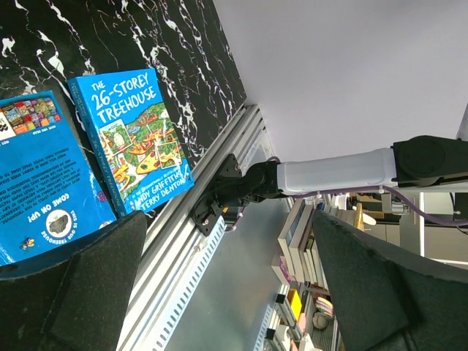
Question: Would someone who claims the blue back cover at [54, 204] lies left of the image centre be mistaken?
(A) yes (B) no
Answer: B

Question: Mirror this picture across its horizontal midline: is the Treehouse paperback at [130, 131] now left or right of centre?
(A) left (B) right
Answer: A

